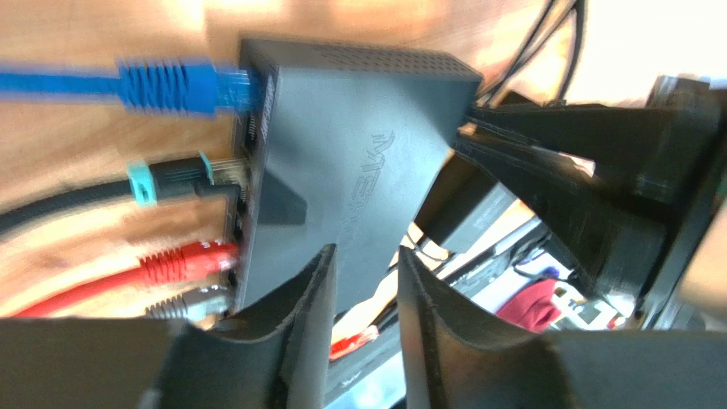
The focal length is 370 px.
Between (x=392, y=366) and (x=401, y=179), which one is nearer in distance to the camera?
(x=401, y=179)

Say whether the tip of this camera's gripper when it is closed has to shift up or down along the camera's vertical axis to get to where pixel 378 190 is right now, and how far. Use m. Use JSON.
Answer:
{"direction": "up", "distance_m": 0.027}

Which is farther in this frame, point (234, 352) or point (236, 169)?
point (236, 169)

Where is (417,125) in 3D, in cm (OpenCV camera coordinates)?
(2.0, -3.4, 15.1)

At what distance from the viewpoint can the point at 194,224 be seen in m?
0.147

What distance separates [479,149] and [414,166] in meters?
0.030

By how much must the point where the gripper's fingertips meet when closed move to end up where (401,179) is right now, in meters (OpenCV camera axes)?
(0.016, -0.032, 0.022)

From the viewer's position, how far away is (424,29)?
0.501 feet

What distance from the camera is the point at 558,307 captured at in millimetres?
931

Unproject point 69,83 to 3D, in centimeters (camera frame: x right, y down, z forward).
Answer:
(-7.0, -2.9, 8.6)

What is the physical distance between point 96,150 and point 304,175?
0.062 m

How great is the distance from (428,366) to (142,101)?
9.3 centimetres

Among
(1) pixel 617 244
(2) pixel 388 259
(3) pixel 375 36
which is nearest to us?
(1) pixel 617 244

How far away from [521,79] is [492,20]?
6.6cm

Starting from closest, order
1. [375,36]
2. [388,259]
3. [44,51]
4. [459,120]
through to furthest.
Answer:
[44,51]
[375,36]
[459,120]
[388,259]

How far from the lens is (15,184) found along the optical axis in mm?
99

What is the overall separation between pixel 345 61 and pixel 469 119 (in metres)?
0.076

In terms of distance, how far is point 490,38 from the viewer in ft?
0.602

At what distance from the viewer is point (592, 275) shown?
11.2 centimetres

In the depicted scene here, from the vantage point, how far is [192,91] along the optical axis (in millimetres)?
96

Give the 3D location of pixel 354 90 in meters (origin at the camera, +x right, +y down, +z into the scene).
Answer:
(-0.004, -0.038, 0.118)

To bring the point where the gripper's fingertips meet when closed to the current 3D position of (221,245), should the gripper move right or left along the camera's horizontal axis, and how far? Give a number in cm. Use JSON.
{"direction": "left", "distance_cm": 5.6}

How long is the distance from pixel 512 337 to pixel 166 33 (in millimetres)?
110

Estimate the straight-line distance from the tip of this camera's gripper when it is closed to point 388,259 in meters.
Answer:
0.075

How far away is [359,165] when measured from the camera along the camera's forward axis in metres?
0.145

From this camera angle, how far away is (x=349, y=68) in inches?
4.45

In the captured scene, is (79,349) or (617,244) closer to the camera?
(79,349)
